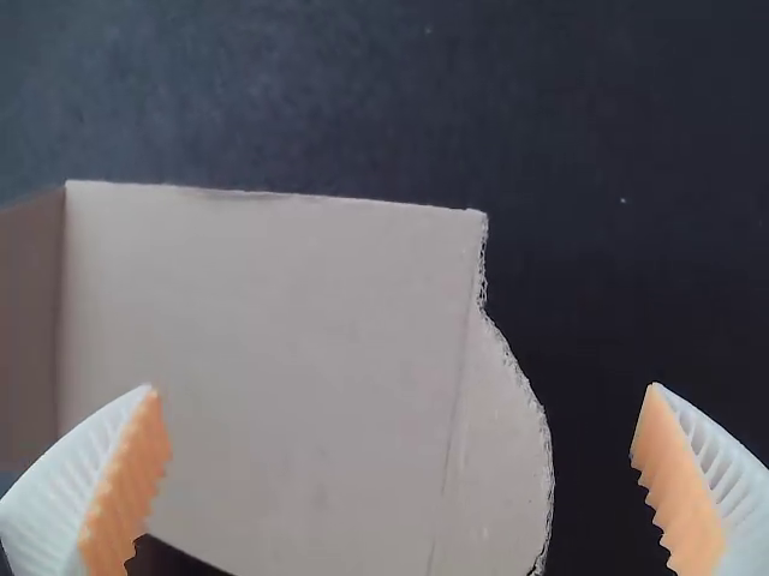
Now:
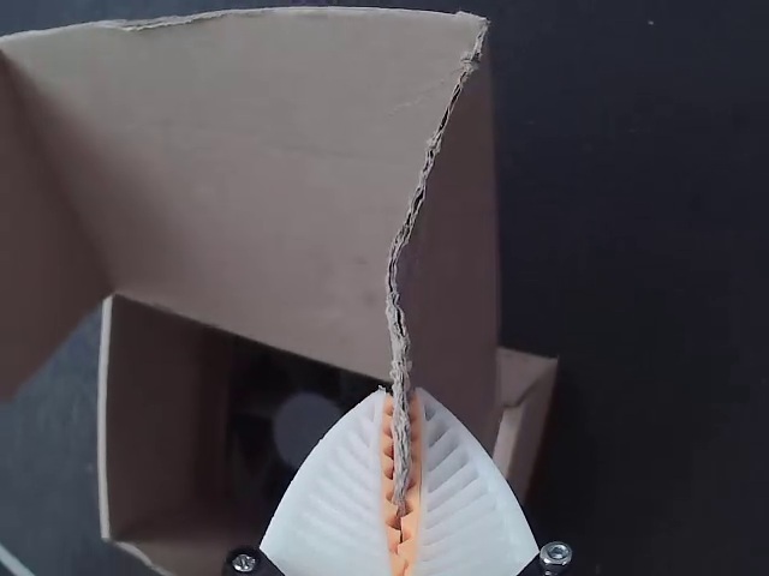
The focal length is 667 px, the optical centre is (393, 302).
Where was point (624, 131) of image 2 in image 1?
[586, 328]
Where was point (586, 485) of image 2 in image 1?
out of view
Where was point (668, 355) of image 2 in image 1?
[623, 559]
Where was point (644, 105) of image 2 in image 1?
[610, 297]
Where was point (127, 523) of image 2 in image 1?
out of view
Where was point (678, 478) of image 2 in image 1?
out of view
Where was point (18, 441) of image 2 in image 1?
out of view
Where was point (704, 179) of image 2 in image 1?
[672, 377]
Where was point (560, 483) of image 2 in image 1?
out of view
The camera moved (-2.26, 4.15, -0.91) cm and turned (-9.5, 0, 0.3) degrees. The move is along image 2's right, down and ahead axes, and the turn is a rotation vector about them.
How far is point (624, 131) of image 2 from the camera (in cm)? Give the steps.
Same point in image 1: (586, 328)
Lens distortion: too large to triangulate
Depth by eye ≈ 25.9 cm
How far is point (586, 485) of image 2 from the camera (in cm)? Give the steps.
Same point in image 1: out of view, so can't triangulate
Depth by eye ≈ 27.6 cm
